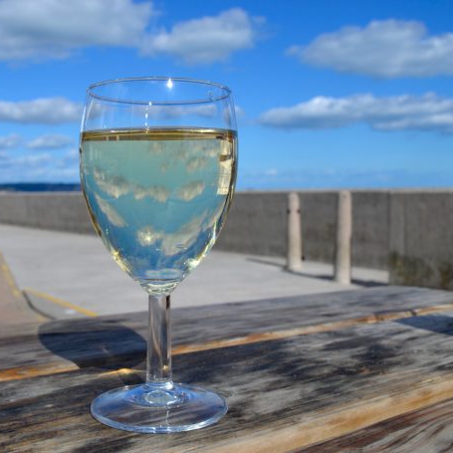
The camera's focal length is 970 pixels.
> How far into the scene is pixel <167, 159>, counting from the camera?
41.2 centimeters.
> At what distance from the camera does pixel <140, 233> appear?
41.9 centimeters.
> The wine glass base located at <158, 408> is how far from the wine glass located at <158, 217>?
8.4 centimeters.
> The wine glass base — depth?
42.5 centimeters.
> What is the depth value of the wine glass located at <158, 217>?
41.4 centimeters.
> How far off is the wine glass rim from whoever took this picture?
43.3 centimeters.
